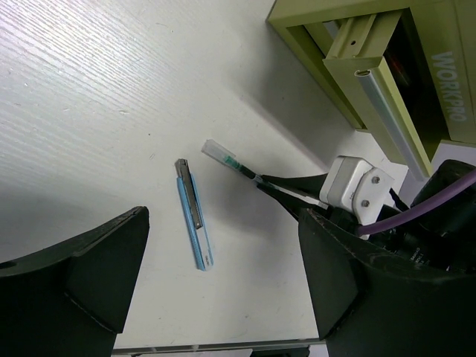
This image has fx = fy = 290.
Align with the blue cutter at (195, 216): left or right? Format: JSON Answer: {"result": "left"}
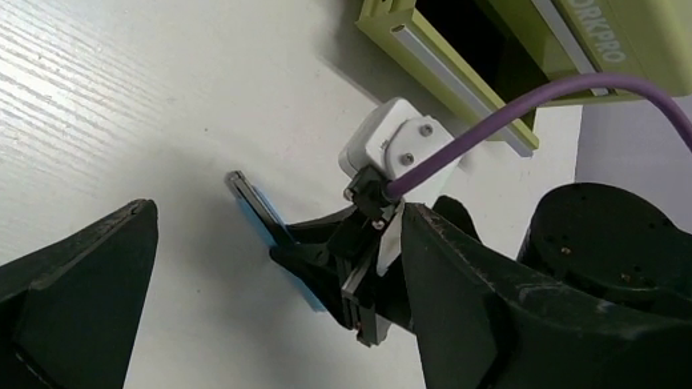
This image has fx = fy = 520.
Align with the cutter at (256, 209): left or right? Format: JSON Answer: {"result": "left"}
